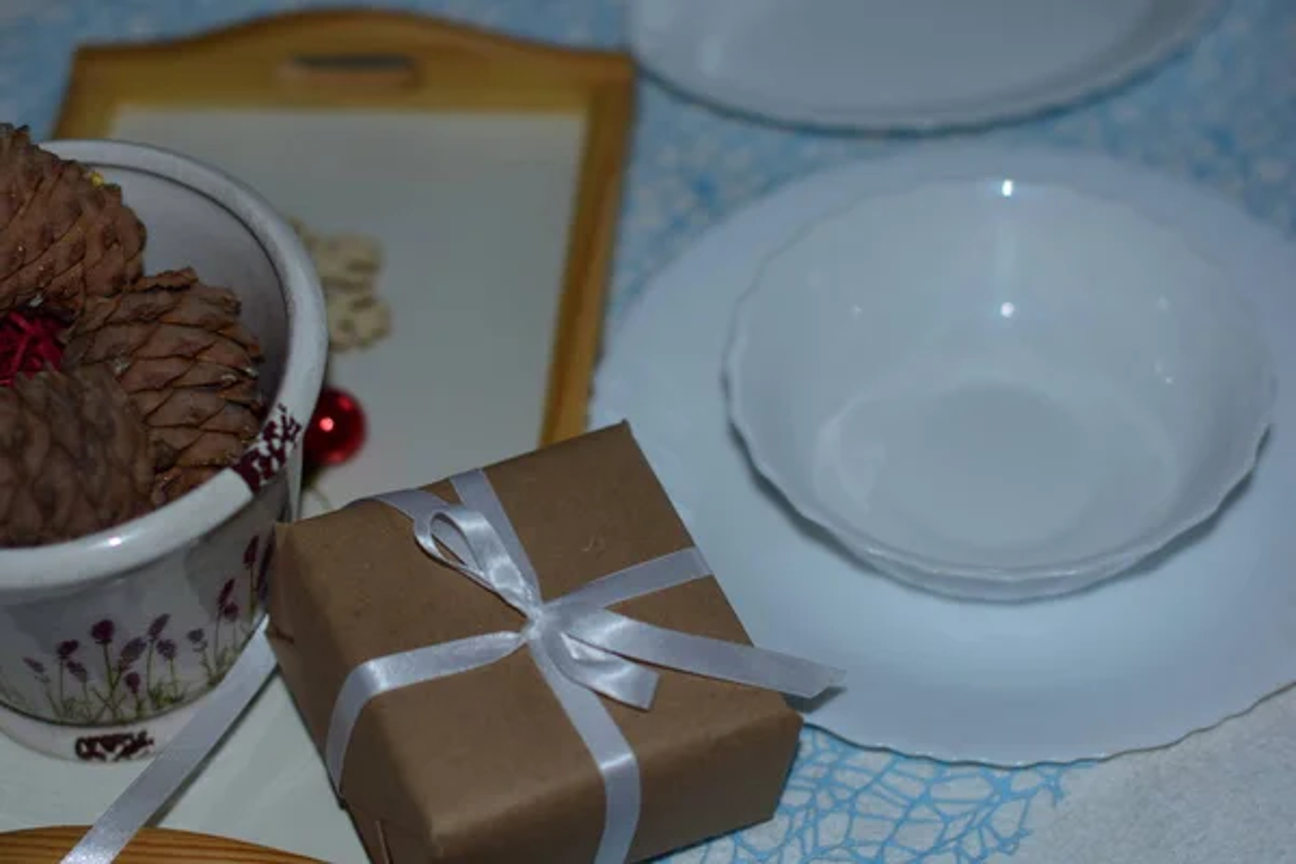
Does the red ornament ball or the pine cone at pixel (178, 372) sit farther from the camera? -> The red ornament ball.
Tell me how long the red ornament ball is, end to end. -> 0.026 metres.
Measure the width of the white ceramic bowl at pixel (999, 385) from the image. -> 0.173 metres.
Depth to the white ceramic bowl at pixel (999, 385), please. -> 0.820 metres.
